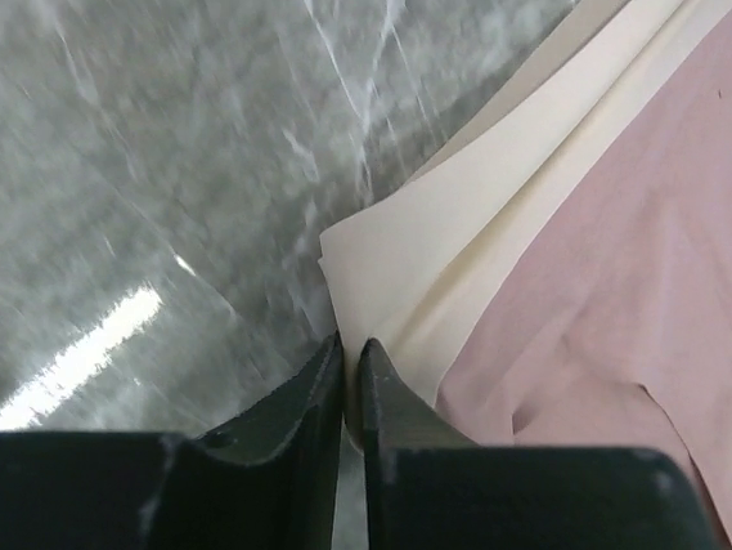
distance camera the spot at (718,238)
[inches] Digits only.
8.5

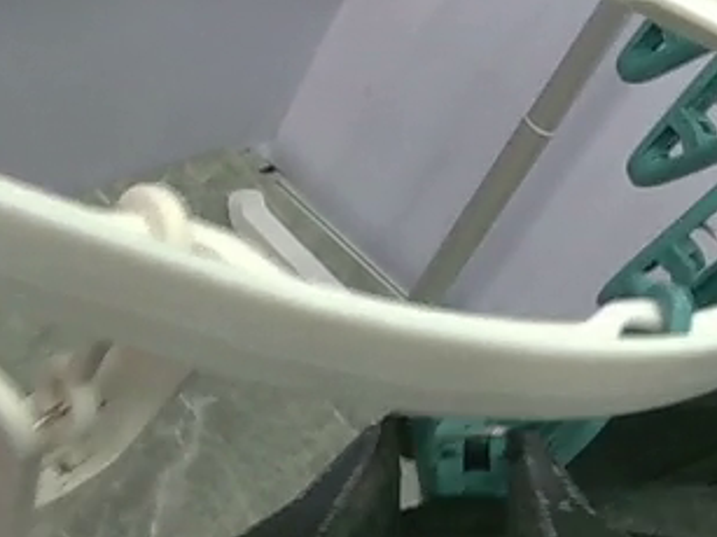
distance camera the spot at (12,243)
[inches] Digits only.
3.6

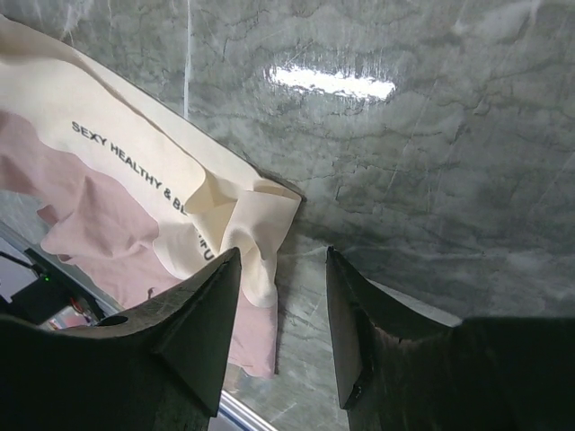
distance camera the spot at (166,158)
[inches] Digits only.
7.2

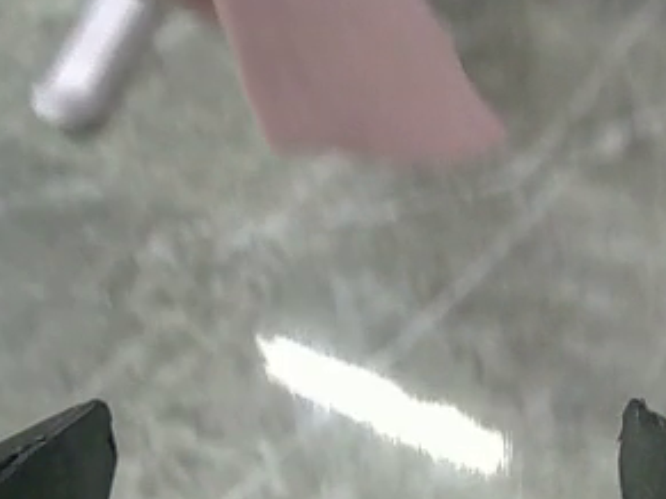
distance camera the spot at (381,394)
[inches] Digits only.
17.2

